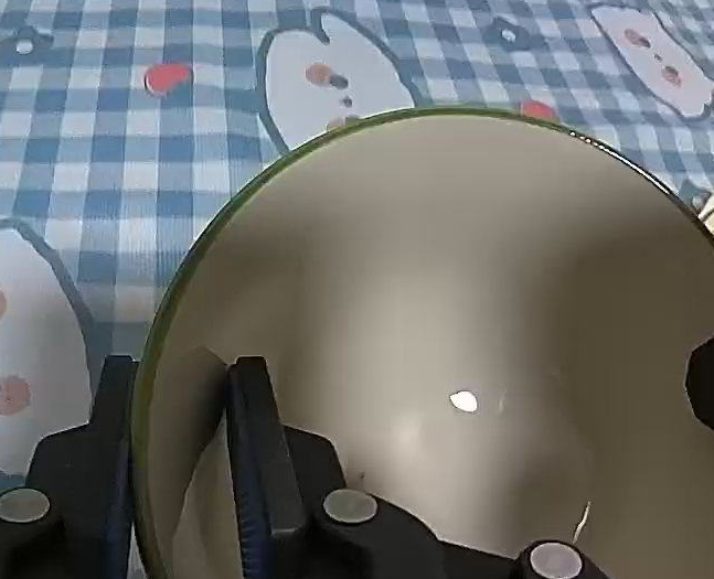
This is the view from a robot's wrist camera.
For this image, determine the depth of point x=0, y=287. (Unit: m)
around 0.226 m

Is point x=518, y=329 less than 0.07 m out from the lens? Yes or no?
no

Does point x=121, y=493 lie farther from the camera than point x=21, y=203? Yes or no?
no

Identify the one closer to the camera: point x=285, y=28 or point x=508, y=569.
point x=508, y=569

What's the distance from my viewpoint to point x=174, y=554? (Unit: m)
around 0.094 m

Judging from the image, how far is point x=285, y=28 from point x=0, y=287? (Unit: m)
around 0.192 m

